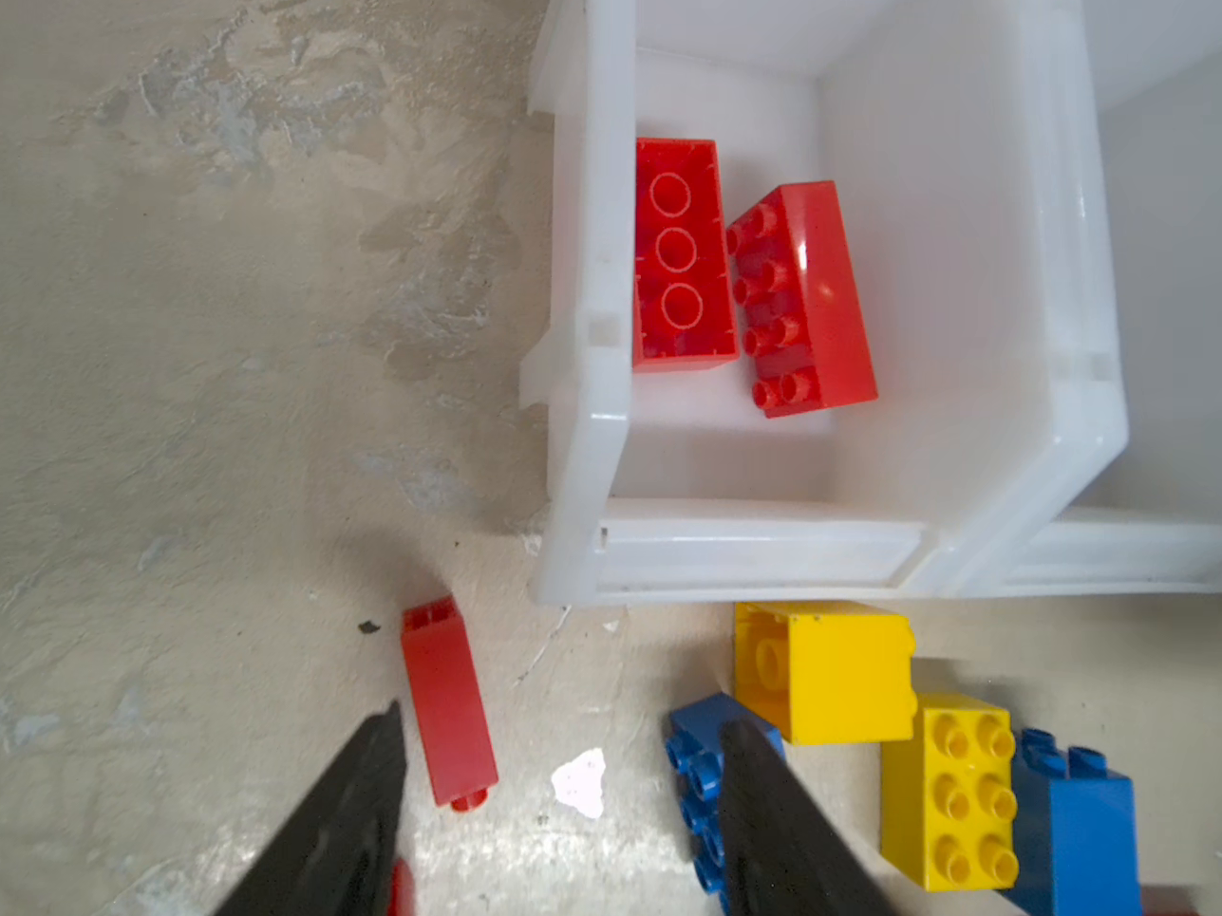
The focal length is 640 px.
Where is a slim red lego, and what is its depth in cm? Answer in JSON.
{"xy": [788, 247], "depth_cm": 18.9}
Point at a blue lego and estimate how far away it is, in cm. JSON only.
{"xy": [1073, 828], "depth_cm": 18.8}
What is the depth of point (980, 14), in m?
0.168
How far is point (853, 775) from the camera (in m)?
0.208
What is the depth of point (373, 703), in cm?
17.7
